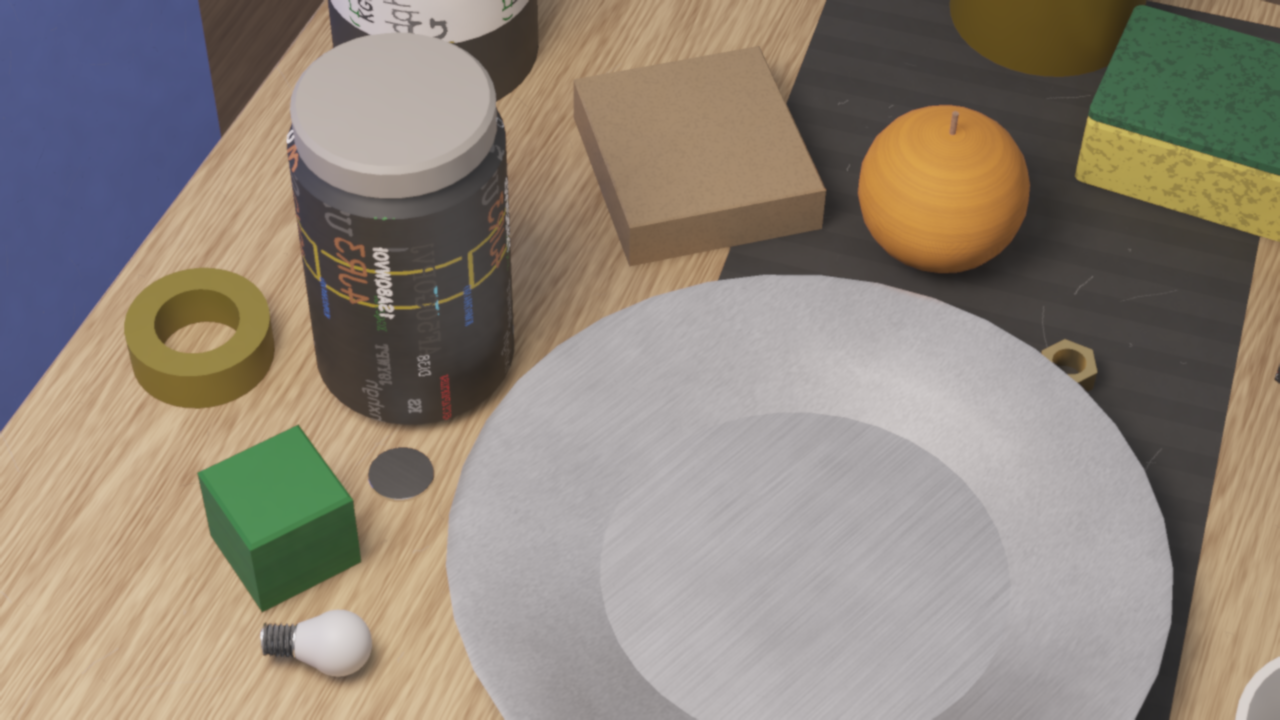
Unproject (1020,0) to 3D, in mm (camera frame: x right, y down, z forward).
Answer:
(158, -149, 983)

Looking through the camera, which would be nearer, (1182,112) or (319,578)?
(319,578)

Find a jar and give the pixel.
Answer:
(403,226)

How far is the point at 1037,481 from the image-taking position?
855mm

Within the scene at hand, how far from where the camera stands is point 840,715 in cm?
79.8

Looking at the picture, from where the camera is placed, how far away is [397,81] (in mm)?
805

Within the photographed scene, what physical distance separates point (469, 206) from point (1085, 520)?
0.245 meters

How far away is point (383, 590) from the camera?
0.834 meters

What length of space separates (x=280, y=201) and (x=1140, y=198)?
34.8 cm

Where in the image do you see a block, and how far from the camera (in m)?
(280,517), 0.805 m

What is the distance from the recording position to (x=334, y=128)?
0.790 m

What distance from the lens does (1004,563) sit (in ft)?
2.755

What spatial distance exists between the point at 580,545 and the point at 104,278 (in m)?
0.579

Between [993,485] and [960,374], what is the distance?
4.7cm

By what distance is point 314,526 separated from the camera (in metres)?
0.809

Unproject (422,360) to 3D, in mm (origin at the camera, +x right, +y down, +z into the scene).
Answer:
(-78, 0, 848)

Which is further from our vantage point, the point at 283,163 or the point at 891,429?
the point at 283,163

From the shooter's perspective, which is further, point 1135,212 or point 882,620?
point 1135,212

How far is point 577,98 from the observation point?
97.0cm
